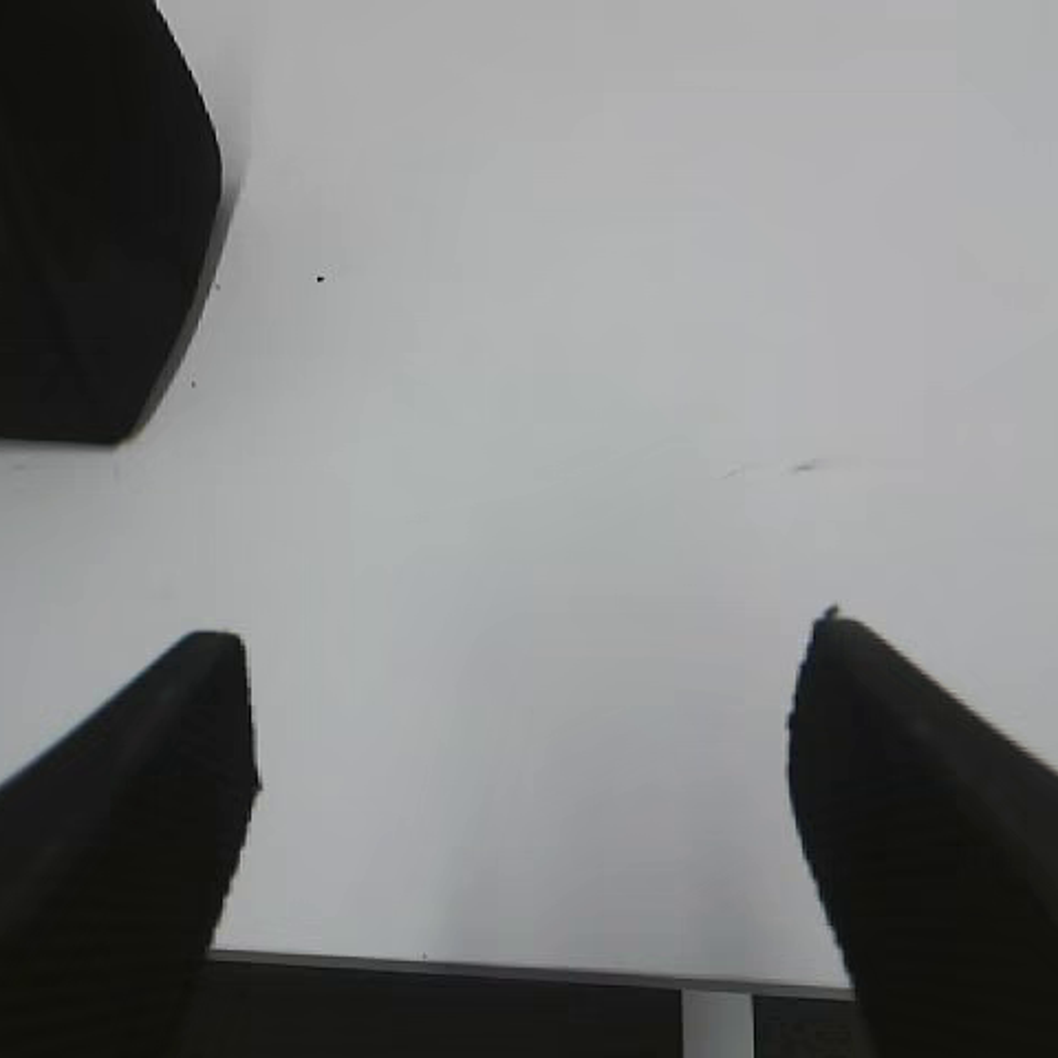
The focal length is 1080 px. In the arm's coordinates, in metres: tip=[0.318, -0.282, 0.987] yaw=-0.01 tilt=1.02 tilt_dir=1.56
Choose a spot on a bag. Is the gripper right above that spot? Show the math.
Bag: at (18, 219)
Spot straight below the gripper: (515, 1030)
Offset right in the image ≈ -0.154 m
Offset up in the image ≈ 0.214 m
Image right, in the arm's axes = (cos(yaw), sin(yaw)) = (cos(-0.01), sin(-0.01)) = (1.000, -0.010)
Image up, in the arm's axes = (-sin(yaw), cos(yaw)) = (0.010, 1.000)
Move = offset right × image right + offset up × image up = -0.154 × (1.000, -0.010) + 0.214 × (0.010, 1.000) = (-0.152, 0.216) m
New position = tip + move = (0.318, -0.282) + (-0.152, 0.216) = (0.166, -0.066) m
Distance to move = √((-0.152)² + 0.216²) = 0.264 m
Lined up (within 0.02 m)? 0.264 ≥ 0.02, so no
